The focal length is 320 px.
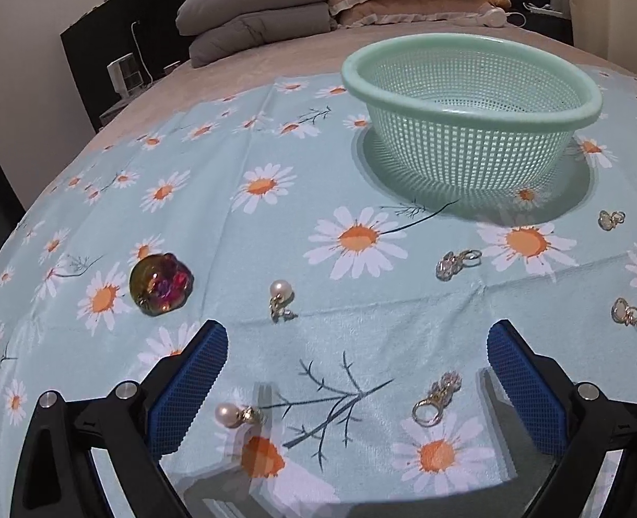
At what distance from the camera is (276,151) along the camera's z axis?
0.287m

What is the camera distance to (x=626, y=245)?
0.139m

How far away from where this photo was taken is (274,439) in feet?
0.420

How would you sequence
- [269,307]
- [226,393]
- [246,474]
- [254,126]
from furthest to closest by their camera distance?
[254,126], [269,307], [226,393], [246,474]

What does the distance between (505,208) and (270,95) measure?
0.375 meters

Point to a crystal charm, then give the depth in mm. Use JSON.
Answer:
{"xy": [456, 261], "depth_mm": 167}

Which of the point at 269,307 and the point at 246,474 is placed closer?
the point at 246,474

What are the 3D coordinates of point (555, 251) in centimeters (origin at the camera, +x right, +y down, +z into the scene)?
(14.0, -0.2, 15.4)

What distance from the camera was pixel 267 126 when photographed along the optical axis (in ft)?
1.108

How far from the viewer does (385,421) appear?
0.124m

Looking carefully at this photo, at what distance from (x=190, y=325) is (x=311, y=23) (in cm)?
123.8

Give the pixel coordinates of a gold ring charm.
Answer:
(435, 399)

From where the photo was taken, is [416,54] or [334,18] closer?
[416,54]

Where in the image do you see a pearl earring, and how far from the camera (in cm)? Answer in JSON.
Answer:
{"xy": [233, 414], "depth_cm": 13.9}

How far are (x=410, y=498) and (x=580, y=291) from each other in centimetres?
13.8

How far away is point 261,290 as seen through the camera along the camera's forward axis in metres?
0.183

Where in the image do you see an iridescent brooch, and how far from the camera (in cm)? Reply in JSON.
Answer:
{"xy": [161, 284], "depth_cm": 18.7}

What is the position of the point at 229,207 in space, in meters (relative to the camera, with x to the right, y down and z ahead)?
(-0.071, -0.039, 0.246)

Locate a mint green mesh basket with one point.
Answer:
[472, 101]

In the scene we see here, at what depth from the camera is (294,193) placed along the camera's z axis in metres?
0.237

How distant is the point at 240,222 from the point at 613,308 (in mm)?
250

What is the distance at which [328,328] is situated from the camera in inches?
6.24
